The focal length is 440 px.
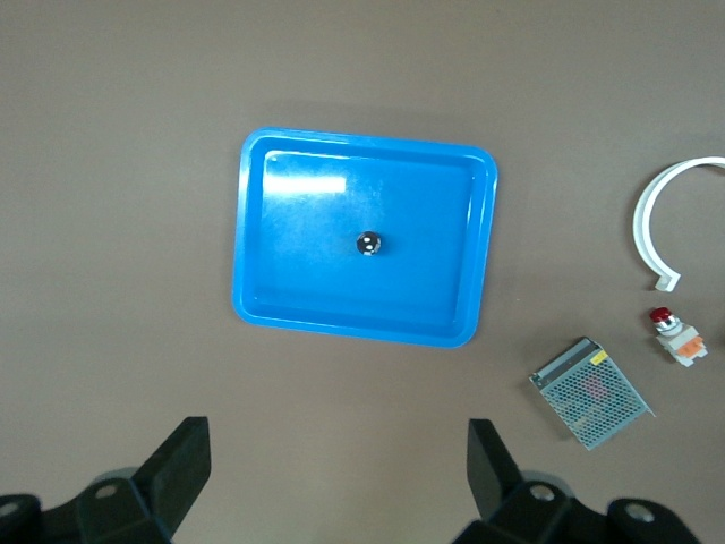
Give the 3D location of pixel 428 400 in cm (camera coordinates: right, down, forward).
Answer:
(9.0, 17.7, 63.0)

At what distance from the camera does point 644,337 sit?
0.60m

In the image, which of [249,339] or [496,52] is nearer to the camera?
[496,52]

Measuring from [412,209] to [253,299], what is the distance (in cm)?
25.4

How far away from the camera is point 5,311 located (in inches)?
25.42

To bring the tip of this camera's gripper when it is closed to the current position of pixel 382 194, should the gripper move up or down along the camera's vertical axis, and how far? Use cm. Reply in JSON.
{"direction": "up", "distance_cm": 17.4}

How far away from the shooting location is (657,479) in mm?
626

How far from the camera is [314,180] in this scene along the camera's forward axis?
23.48 inches

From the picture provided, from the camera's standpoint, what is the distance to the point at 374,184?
1.946 ft

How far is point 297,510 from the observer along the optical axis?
0.66m

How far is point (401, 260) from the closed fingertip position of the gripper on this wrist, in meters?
0.45

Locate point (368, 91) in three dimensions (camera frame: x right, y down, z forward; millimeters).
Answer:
(4, -245, 578)

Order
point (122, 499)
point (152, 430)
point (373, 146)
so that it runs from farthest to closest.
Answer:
1. point (152, 430)
2. point (373, 146)
3. point (122, 499)

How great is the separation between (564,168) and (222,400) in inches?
22.83

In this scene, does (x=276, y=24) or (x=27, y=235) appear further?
(x=27, y=235)

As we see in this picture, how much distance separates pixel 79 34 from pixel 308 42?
0.31 meters

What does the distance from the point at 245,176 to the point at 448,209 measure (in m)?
0.27

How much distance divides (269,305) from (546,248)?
1.279 ft

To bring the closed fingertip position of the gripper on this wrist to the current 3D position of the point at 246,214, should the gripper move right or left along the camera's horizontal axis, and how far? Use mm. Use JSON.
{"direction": "left", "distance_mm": 149}

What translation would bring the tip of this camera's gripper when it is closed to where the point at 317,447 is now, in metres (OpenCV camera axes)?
(-0.061, 0.189, 0.483)

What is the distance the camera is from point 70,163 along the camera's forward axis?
2.006 ft

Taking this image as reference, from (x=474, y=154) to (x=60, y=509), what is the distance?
0.53 meters

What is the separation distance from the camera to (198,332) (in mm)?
634

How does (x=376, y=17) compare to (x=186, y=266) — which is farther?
(x=186, y=266)

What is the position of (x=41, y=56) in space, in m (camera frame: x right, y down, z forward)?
(-0.442, -0.301, 0.594)

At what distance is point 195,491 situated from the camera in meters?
0.14

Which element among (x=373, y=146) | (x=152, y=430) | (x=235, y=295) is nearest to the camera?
(x=373, y=146)
